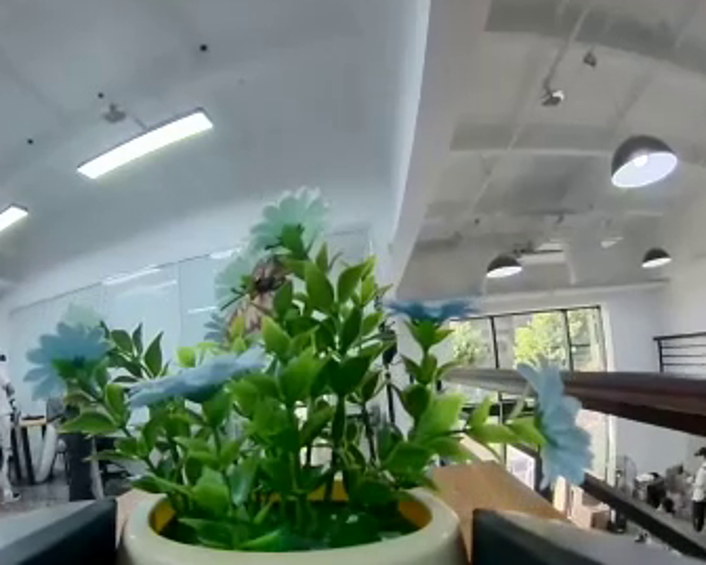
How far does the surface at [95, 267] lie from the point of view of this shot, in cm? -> It's about 331.3 cm away.
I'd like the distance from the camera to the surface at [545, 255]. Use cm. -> Approximately 499.0 cm.
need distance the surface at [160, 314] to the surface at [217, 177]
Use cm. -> About 168.1 cm, straight-line.
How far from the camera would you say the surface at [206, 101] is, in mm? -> 2786 mm, roughly.
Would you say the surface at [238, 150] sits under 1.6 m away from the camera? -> no
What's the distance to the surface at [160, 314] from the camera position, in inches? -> It's 121.7 in away.
